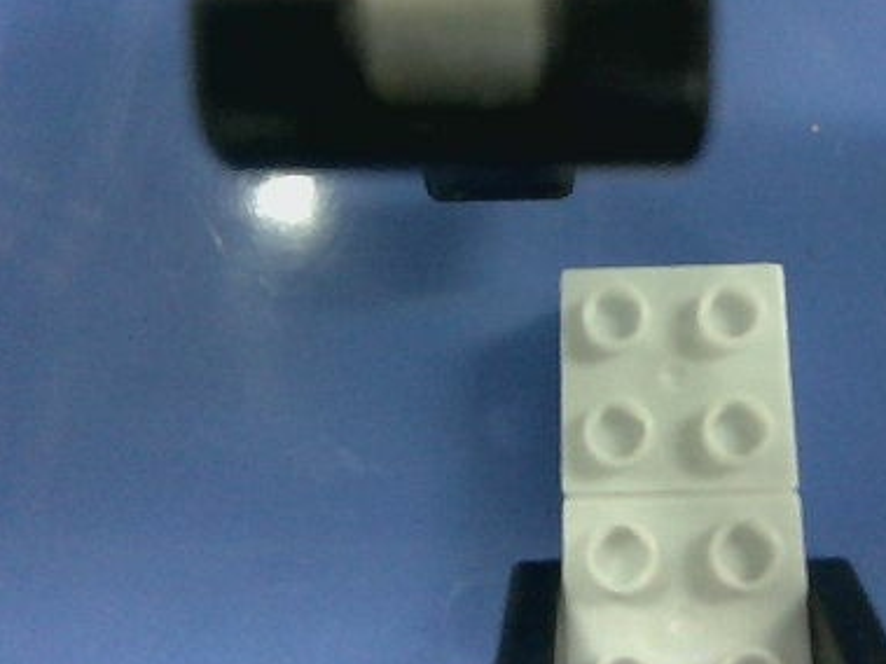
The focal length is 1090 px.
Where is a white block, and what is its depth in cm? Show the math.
Location: (676, 393)
Endpoints: (561, 383), (788, 376)
Size in the image = √((788 - 561)² + (383 - 376)²) = 227 px
Physical size ≈ 3.1 cm
Depth = focal length · physical size / size in the image = 1090 · 3.1 / 227 = 14.9 cm
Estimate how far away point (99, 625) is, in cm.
16.2
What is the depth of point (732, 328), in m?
0.151
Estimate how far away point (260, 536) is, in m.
0.165
